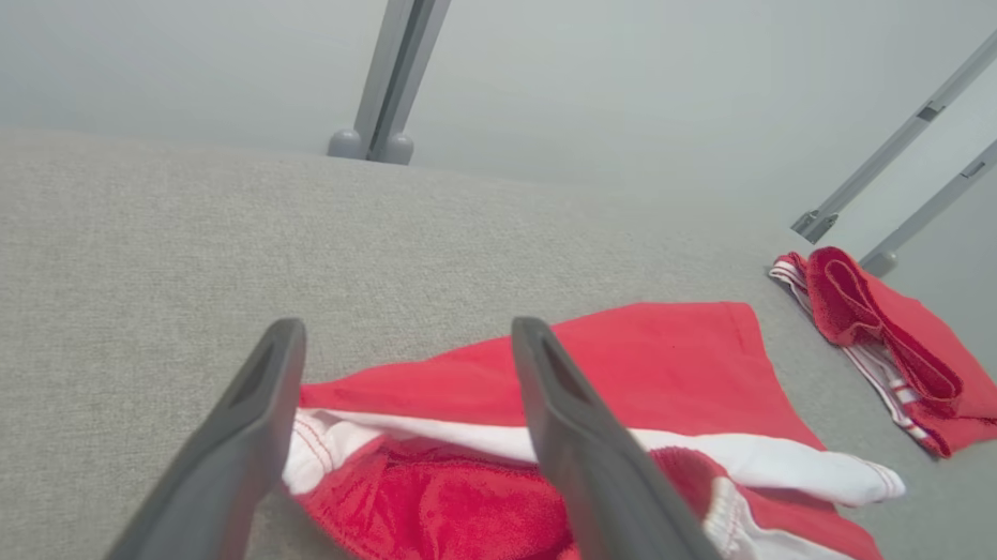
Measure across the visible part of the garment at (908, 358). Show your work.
True size ≈ 17.6 cm
Endpoints: (817, 250), (978, 441)
Size in pixels = √((978 - 817)² + (441 - 250)²) = 250 px
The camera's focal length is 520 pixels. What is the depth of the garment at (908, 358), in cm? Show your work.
Distance from the camera = focal length · true size / size in pixels = 520 · 17.6 / 250 = 36.6 cm
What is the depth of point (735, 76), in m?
0.775
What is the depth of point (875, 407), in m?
0.357
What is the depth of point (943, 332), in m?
0.415
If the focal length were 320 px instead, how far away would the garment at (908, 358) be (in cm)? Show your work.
Distance from the camera = focal length · true size / size in pixels = 320 · 17.6 / 250 = 22.5 cm
